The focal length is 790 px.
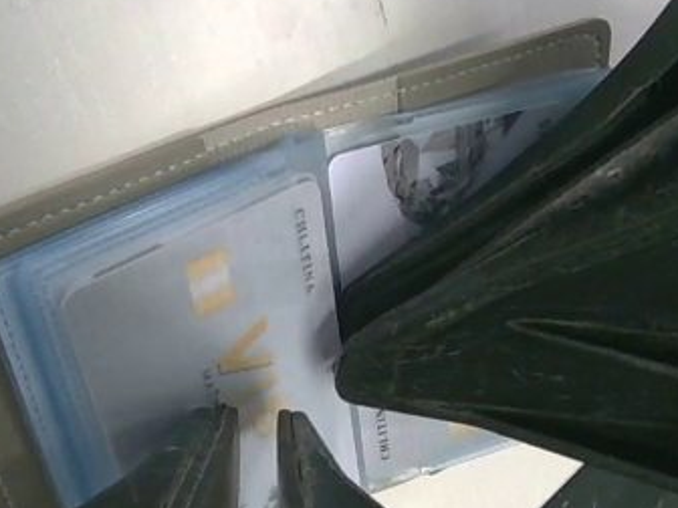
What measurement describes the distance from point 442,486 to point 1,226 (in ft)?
0.514

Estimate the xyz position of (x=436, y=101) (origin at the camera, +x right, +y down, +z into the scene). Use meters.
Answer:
(0.021, -0.033, 0.180)

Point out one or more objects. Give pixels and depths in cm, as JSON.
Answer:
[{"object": "pale credit card", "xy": [168, 325], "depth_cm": 14.2}]

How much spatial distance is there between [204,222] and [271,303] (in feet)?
0.075

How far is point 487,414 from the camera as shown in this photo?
154 mm

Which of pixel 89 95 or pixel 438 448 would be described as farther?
pixel 438 448

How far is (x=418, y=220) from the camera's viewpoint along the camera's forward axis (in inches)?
6.85

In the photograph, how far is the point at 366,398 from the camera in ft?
0.516

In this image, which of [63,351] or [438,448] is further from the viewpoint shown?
[438,448]

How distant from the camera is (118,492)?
94mm

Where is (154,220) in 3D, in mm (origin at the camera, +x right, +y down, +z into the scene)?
(-32, -6, 137)

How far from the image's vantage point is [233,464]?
0.465 ft

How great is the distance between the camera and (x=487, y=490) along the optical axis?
25.1cm

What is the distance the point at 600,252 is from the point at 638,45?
0.050 metres

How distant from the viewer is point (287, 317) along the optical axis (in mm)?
158

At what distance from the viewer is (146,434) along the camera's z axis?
14.5cm

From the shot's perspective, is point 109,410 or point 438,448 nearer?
point 109,410

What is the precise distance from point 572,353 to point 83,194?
3.61 inches
